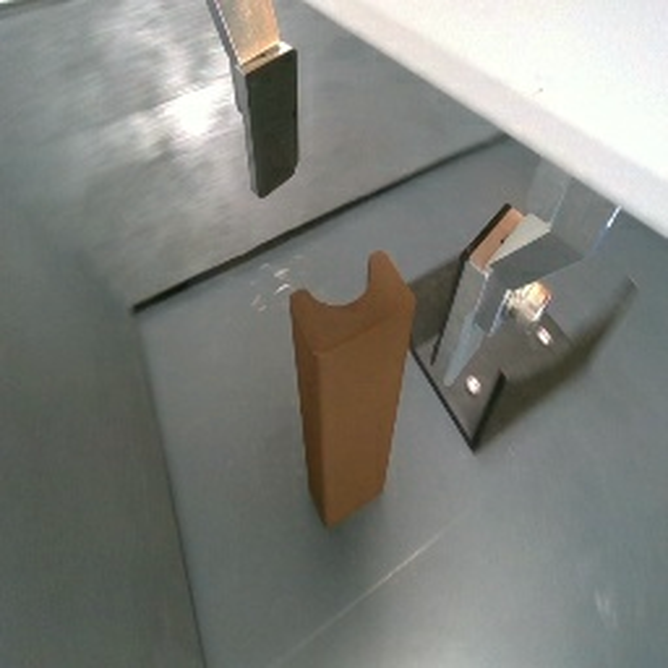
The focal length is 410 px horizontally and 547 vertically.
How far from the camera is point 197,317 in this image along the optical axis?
1.207 feet

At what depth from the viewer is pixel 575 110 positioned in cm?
6.5

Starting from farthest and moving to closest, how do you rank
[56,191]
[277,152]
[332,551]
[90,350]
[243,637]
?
1. [56,191]
2. [90,350]
3. [332,551]
4. [243,637]
5. [277,152]

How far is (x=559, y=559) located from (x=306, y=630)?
168 mm

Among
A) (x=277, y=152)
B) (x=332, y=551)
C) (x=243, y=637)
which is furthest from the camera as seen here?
(x=332, y=551)

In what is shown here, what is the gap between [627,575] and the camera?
260mm

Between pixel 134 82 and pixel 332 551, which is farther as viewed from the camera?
pixel 134 82

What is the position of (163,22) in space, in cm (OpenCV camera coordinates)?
(-14.6, -21.1, 36.1)

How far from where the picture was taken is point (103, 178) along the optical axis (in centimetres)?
35.0

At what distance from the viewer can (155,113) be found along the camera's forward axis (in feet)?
1.184

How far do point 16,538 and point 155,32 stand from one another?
32.0 centimetres

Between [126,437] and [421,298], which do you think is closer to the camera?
[126,437]

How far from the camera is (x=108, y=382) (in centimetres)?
29.8

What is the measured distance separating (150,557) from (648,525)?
327 mm

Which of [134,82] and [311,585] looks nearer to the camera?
[311,585]

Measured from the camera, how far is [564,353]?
27.5cm

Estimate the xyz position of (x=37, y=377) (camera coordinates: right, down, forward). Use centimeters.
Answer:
(-18.4, 1.9, 25.8)

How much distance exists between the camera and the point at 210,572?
26.6 cm

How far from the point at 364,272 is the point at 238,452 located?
0.172 metres

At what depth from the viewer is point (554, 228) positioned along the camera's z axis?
3.48 inches

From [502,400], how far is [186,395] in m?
0.236

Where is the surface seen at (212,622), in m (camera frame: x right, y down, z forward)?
(-0.071, 0.133, 0.252)

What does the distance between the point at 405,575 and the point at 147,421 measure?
202mm
